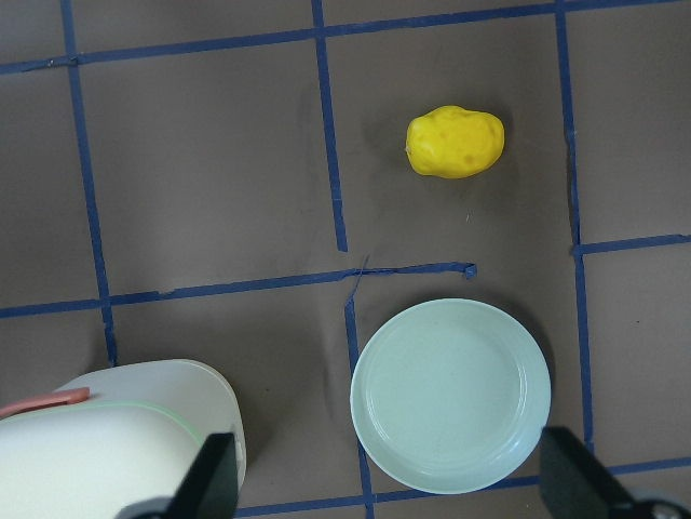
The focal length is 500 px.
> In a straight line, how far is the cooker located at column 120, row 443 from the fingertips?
254 millimeters
